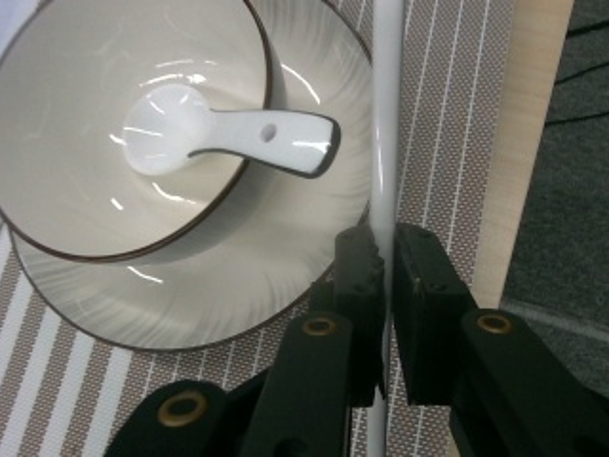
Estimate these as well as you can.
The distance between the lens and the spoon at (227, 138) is 0.13 meters.
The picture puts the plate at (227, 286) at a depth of 0.19 meters.
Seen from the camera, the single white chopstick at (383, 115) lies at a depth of 0.09 meters.
